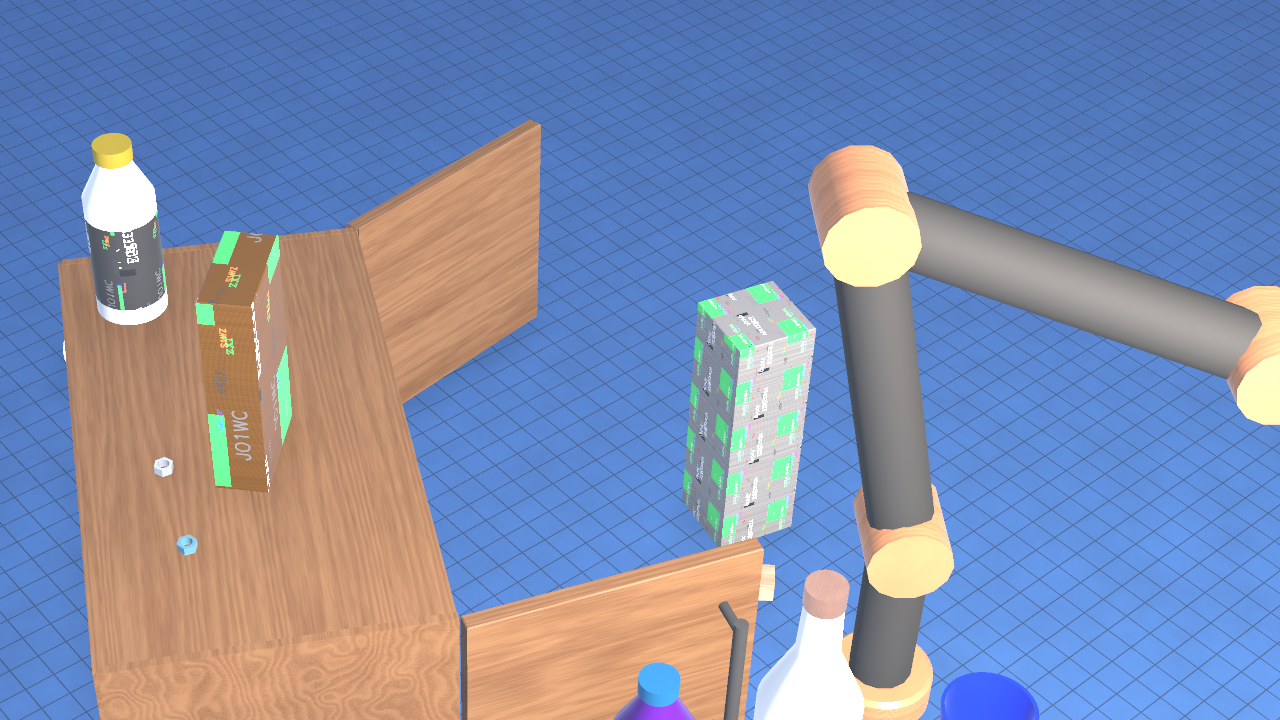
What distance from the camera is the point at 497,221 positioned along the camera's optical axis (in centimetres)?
198.7

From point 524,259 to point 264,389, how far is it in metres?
0.555

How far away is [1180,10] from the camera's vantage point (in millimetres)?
2641

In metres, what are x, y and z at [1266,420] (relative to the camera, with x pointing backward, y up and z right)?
(-1.475, -0.042, 0.432)

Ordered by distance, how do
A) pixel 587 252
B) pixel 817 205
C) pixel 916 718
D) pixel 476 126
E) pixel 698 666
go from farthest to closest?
pixel 476 126 > pixel 587 252 > pixel 916 718 > pixel 698 666 > pixel 817 205

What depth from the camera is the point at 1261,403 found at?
4.804 ft

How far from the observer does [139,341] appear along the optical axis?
5.592 ft

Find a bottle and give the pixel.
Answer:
(123, 235)

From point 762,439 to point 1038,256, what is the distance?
0.433 metres

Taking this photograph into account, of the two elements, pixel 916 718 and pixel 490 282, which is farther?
pixel 490 282

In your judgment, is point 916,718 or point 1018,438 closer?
point 916,718

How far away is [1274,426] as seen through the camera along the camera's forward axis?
80.43 inches

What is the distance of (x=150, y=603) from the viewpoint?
1.488 m

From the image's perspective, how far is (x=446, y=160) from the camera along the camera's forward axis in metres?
2.318

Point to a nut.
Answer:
[161,464]

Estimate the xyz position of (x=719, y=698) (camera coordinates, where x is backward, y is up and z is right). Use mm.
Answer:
(-1649, -261, 61)

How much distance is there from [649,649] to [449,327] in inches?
20.75

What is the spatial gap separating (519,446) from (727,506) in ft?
0.753

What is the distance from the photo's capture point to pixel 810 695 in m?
1.467
